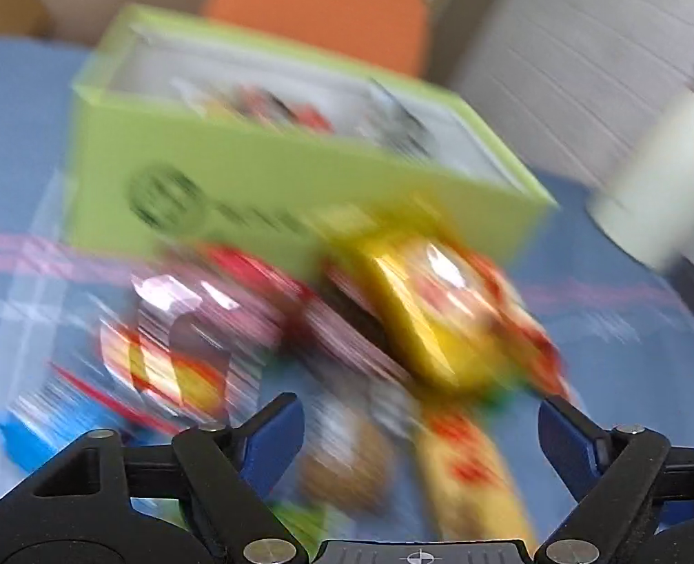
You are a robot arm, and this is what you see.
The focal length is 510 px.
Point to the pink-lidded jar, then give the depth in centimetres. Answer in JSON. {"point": null, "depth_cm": null}
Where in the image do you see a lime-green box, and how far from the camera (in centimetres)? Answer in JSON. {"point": [279, 181], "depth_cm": 26}
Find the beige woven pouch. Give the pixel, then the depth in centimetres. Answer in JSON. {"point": null, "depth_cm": null}
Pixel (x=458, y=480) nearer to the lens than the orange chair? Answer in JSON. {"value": true}
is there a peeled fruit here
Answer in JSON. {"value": false}
